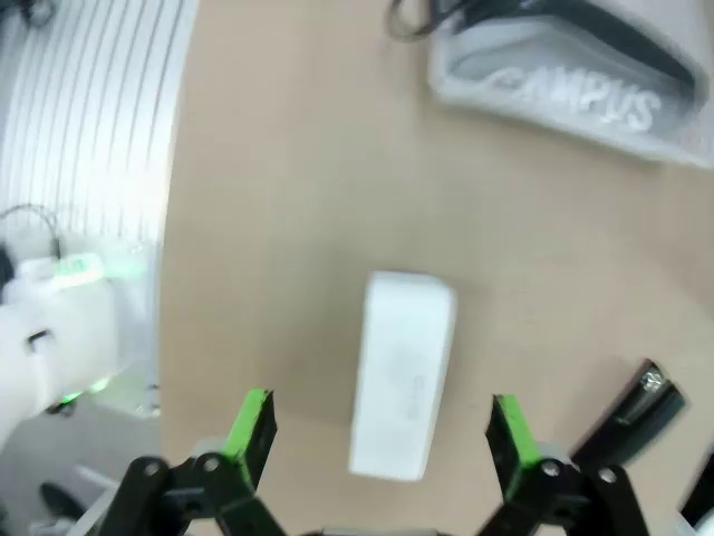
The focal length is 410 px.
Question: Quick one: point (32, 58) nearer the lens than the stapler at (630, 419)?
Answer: No

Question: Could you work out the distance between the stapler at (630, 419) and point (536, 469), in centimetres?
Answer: Roughly 26 centimetres

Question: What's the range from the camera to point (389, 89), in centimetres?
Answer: Roughly 27 centimetres

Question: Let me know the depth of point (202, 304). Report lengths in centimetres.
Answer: Roughly 31 centimetres

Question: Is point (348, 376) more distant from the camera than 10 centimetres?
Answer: Yes

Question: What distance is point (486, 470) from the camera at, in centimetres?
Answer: Roughly 30 centimetres

